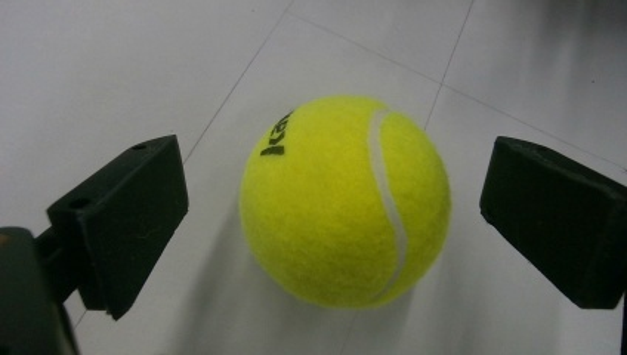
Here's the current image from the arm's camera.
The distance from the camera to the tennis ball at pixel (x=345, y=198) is 3 inches.
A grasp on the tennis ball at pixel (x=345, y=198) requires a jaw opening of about 2 inches.
